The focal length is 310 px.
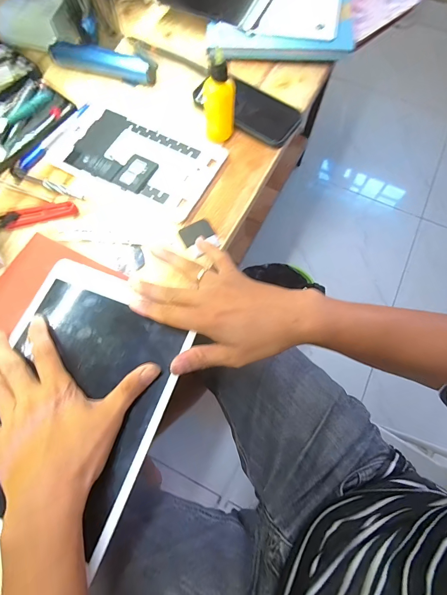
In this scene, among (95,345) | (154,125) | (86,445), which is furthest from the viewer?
(154,125)

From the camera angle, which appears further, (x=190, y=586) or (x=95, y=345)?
(x=190, y=586)

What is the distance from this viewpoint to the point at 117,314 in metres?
0.318

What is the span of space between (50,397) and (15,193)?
25.9 centimetres

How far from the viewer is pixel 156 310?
0.302 meters

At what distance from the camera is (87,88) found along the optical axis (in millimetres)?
425

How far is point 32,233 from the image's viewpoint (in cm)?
35.7

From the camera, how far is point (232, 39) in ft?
1.437

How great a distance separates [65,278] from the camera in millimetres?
329

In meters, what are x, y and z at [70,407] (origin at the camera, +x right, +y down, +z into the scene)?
(-0.128, 0.092, 0.260)

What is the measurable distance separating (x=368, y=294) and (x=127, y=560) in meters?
1.059

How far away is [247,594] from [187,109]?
0.607m

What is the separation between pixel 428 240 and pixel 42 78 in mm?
1206

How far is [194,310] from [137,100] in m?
0.331

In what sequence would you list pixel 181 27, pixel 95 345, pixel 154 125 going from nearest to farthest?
pixel 95 345 < pixel 154 125 < pixel 181 27

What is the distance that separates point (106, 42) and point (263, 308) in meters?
0.469

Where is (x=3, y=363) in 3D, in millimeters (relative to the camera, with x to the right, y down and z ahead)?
(-202, 61, 286)

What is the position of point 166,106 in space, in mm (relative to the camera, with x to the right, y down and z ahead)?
(-78, -262, 426)

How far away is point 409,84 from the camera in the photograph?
1434mm

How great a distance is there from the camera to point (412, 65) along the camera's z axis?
1.404m

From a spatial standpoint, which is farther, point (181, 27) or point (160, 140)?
point (181, 27)

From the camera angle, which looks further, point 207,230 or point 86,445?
point 207,230

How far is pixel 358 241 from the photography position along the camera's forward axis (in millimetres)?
1164
